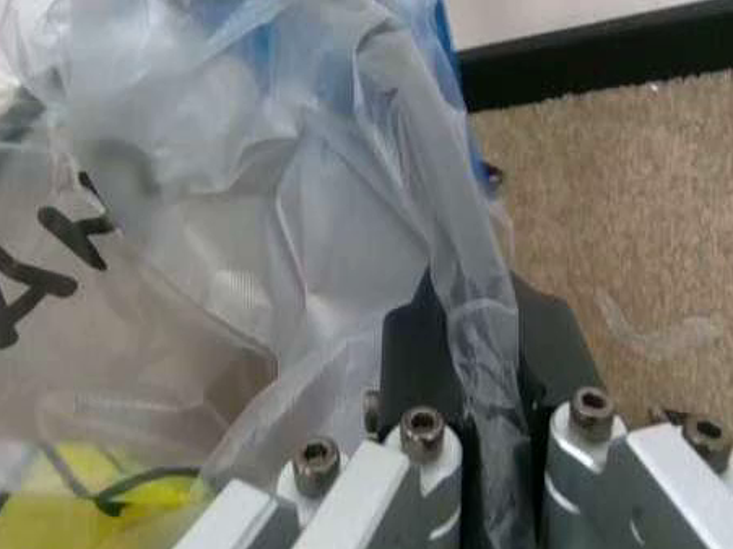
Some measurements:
camera depth of the spot at pixel (730, 351) (millimeters): 324
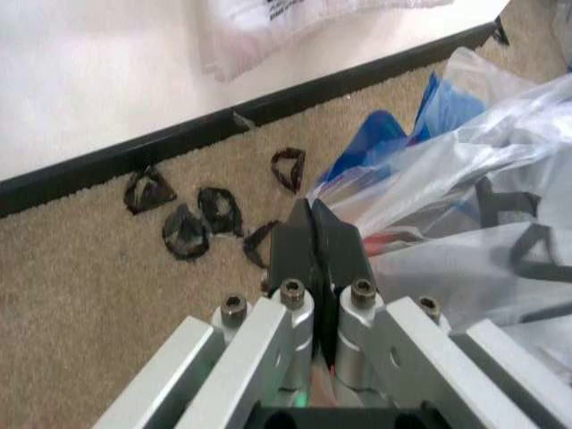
camera depth of the spot at pixel (80, 176) (millimeters): 382
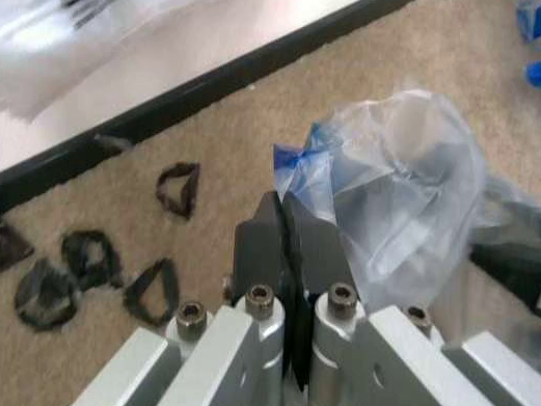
camera depth of the spot at pixel (96, 113) (millimeters): 378
